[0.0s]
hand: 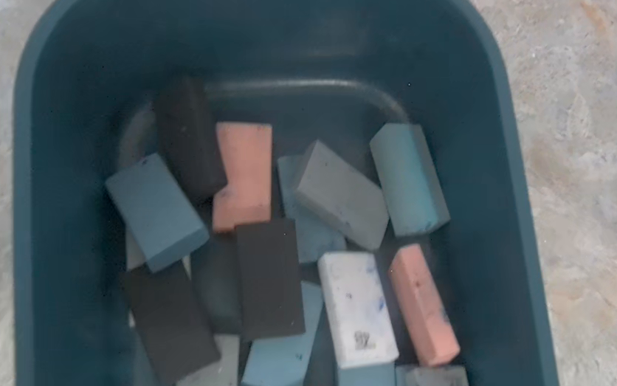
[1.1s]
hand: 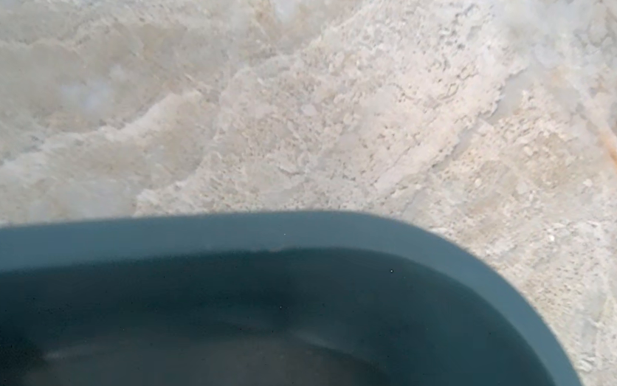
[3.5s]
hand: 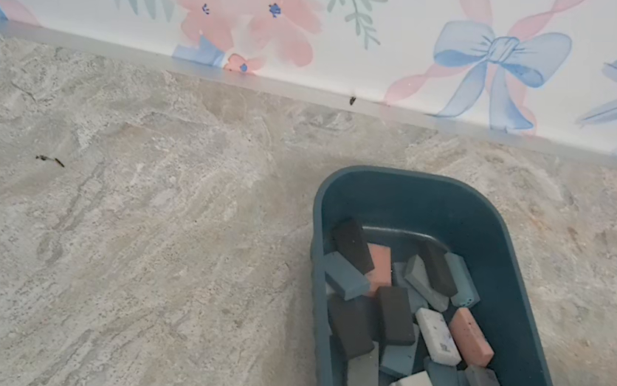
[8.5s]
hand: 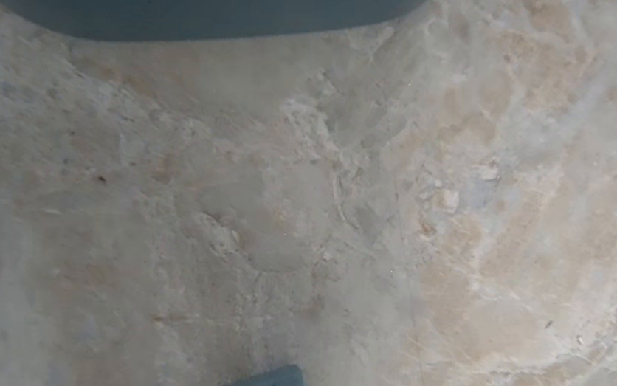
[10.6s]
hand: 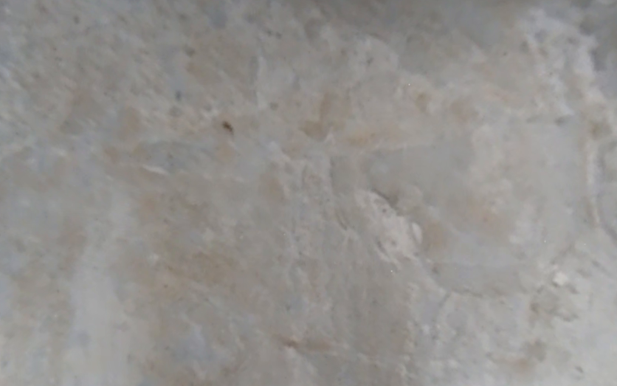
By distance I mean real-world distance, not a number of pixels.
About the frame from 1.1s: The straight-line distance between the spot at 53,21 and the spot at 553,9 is 0.164 meters.
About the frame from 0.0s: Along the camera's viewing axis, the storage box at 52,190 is 0.166 meters out.
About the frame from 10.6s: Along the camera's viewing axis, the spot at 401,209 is 0.090 meters out.
